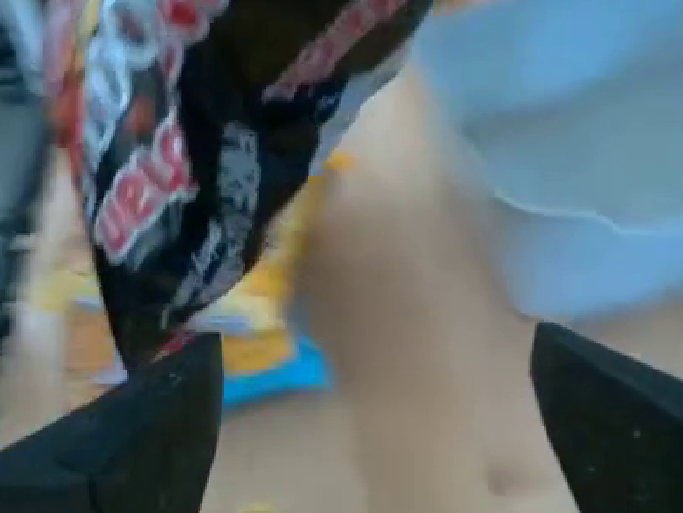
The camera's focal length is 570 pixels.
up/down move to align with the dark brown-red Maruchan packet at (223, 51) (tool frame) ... up by 56 mm
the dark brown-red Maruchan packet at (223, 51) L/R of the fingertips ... left
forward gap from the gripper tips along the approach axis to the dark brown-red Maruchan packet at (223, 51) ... 11 mm
